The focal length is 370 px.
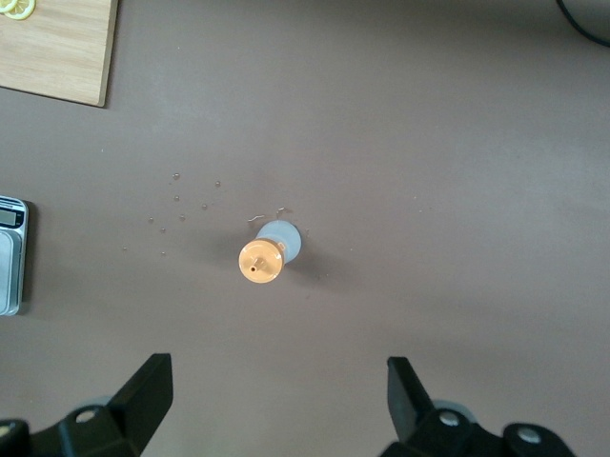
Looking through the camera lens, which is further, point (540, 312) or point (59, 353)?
point (59, 353)

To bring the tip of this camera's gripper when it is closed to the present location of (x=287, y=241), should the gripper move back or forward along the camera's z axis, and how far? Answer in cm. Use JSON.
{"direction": "forward", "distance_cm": 35.9}

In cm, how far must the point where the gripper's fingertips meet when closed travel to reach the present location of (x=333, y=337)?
47.2

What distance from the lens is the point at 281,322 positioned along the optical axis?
619 millimetres

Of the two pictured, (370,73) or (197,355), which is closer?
(370,73)

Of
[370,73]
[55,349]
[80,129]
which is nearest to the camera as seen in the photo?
[370,73]

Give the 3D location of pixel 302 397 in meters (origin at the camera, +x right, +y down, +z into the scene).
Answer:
(-0.008, 0.290, 0.634)

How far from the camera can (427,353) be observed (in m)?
0.610

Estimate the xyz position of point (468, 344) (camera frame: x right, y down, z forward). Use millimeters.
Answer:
(265, 188, 603)

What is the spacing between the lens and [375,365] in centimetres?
61.8

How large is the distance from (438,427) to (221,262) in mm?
543

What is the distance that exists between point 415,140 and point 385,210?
117mm

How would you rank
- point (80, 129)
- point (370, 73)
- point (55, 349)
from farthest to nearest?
1. point (55, 349)
2. point (80, 129)
3. point (370, 73)

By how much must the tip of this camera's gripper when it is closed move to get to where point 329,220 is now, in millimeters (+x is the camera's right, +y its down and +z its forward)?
(46, -75, 429)

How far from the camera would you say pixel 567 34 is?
53.6 cm

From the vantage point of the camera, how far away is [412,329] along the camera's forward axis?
606 mm

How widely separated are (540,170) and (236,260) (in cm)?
49.8

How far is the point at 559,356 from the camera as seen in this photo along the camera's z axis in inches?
23.45

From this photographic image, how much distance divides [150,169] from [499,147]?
55.5 centimetres

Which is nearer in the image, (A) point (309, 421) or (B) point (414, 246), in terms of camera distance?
(B) point (414, 246)

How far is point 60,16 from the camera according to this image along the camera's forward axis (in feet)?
1.853

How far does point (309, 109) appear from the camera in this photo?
57.4cm

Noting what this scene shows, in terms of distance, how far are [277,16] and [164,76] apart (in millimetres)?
201

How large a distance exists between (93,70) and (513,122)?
2.142ft

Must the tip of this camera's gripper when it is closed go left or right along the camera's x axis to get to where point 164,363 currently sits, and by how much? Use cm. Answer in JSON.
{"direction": "left", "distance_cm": 4.5}

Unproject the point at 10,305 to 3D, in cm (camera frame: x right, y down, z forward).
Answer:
(-50.0, 12.7, 61.6)

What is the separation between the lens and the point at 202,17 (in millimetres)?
567
